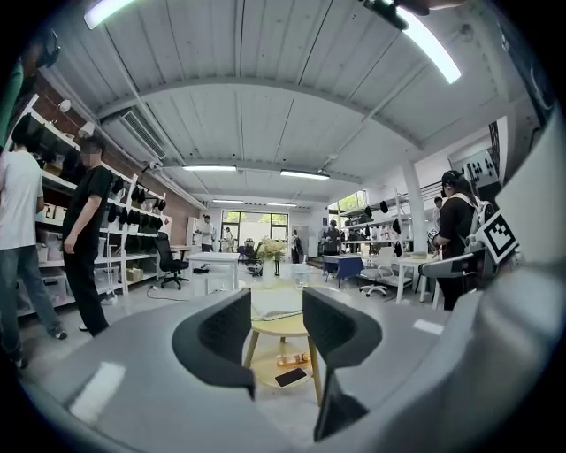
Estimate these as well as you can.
Tell me how far into the scene the spot at x=230, y=134 sits, measured from the camera. A rough figure will do. Spell it out. Two hundred eighteen centimetres
What's the depth of the spot at x=376, y=287 in this frame? A rough figure will do. Spell it out. Two hundred seven centimetres
Find the depth of the spot at x=183, y=141. A rough figure will do. Spell it out. Two hundred fifteen centimetres
Looking at this photo, what's the depth of the spot at x=275, y=182? A rough figure will do. Spell it out. Four hundred twenty-eight centimetres
what is distance of the spot at x=335, y=266 to the camera
A rough figure will do. Spell it out. Two hundred ninety-six centimetres
Where along the depth axis is the spot at x=348, y=285, counting from the camera? A rough figure will do. Spell it out. Two hundred seventy-seven centimetres
What is the depth value of the spot at x=321, y=274? A rough figure will do. Spell it out. Three hundred ninety-six centimetres
I need the actual distance from the spot at x=335, y=266 to the spot at x=321, y=274, not the on-screen one. A rough figure will do. Spell it out. One hundred fifteen centimetres
